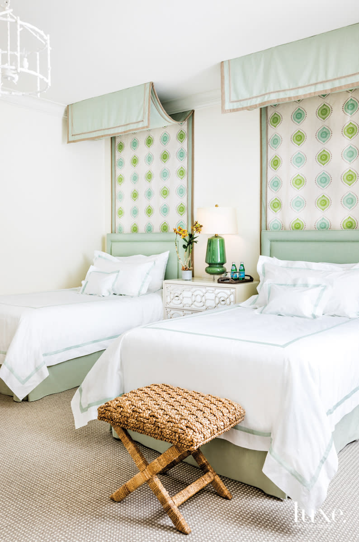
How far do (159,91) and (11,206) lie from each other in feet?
6.10

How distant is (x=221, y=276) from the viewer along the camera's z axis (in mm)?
4023

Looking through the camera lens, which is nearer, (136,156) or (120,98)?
(120,98)

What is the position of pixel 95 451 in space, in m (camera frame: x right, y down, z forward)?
(-0.47, 1.00, 2.37)

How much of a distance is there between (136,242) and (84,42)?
219 cm

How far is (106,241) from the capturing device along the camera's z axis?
17.4ft

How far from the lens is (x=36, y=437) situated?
2.55m

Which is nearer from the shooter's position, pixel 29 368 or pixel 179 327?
pixel 179 327

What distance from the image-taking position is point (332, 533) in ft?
5.45

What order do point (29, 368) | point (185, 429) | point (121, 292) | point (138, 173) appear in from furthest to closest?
point (138, 173)
point (121, 292)
point (29, 368)
point (185, 429)

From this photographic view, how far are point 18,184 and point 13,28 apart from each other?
1.72 meters

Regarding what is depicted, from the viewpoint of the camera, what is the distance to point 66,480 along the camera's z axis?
207 centimetres

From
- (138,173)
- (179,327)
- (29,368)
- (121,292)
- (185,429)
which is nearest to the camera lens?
(185,429)

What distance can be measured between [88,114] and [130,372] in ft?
10.2

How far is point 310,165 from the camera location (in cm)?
362

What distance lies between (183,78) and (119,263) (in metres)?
1.85

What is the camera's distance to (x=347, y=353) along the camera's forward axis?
6.92 feet

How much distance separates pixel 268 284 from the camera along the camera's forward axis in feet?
10.4

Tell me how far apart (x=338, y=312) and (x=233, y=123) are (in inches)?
86.1

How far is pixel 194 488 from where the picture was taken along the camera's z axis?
71.2 inches

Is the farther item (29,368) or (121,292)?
(121,292)

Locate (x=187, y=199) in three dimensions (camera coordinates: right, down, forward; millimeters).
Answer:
(83, -749, 4484)

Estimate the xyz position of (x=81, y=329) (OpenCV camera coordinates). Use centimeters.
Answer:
(-77, 46, 338)
